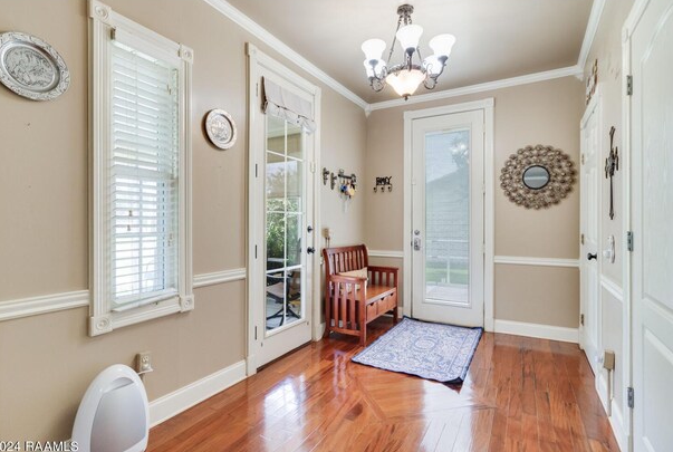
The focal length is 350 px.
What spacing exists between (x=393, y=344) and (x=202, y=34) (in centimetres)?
291

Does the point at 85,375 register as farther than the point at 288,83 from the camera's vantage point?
No

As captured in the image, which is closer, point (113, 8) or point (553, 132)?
point (113, 8)

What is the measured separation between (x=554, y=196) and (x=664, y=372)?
7.97 feet

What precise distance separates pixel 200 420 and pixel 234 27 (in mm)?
2597

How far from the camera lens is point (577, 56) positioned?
314cm

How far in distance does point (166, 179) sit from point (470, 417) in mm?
2283

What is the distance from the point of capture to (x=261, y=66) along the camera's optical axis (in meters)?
2.77

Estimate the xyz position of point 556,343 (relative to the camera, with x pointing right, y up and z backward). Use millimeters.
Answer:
(2093, -1115, -3358)

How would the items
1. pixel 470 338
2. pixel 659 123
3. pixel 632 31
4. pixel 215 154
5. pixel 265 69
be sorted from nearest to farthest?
pixel 659 123 → pixel 632 31 → pixel 215 154 → pixel 265 69 → pixel 470 338

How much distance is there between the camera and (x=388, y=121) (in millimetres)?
4323

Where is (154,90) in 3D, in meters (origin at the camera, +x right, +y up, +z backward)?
(-1.05, 0.78, -2.03)

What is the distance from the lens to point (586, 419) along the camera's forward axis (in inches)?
81.0

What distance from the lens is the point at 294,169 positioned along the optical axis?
3187 millimetres

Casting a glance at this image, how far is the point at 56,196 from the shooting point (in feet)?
5.30

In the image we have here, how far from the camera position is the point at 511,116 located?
3670 mm

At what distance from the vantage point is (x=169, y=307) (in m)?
2.08

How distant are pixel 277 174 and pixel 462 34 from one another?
1.83 m

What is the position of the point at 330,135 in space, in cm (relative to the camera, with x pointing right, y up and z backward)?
(-6, 95, -372)

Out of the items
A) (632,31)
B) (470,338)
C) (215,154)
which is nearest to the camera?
(632,31)

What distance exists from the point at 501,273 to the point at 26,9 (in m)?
4.04

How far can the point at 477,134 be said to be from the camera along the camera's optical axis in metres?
3.81

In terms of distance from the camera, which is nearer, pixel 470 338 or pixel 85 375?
pixel 85 375
